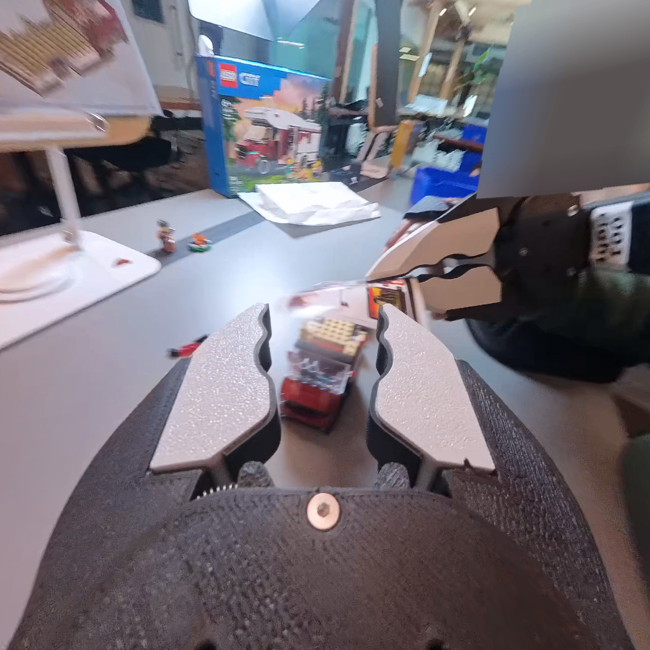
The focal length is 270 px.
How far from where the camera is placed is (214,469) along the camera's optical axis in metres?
0.062

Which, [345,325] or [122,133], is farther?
[122,133]

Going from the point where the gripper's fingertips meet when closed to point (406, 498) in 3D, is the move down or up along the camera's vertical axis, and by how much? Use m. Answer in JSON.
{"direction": "down", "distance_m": 0.042}

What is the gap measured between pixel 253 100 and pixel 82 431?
599mm

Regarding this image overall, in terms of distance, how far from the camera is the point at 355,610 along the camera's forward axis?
39 mm

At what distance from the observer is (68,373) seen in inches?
9.42

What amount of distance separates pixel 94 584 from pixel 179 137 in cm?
243.9

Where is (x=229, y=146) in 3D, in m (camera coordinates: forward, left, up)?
(0.536, 0.188, 0.351)

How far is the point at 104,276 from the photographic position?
335 millimetres

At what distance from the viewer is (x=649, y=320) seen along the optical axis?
24.9 cm

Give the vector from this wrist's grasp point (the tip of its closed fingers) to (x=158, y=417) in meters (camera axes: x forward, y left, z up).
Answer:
(-0.073, 0.043, -0.033)

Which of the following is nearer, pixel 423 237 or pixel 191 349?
pixel 423 237

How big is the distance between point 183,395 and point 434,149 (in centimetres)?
355.7

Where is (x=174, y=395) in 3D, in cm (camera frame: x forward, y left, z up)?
(7.7, 4.3, -2.0)

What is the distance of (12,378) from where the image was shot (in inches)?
8.97

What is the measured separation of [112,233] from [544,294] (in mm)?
546

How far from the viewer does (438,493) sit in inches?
2.47

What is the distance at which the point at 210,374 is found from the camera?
85 millimetres

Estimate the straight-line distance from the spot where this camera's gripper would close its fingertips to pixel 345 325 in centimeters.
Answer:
9.1

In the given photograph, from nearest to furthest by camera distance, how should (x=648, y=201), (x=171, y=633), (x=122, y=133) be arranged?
1. (x=171, y=633)
2. (x=648, y=201)
3. (x=122, y=133)

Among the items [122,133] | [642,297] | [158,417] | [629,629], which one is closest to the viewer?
[158,417]

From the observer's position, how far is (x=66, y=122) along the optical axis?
0.784ft

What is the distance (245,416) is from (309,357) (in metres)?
0.158

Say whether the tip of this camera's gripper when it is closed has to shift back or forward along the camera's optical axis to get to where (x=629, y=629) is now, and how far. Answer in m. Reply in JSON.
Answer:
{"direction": "forward", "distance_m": 0.023}

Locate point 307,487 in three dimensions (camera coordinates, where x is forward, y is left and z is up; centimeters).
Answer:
(20.0, 1.3, -11.9)

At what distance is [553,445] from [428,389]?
0.270 m

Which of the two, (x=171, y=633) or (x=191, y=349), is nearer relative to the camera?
(x=171, y=633)
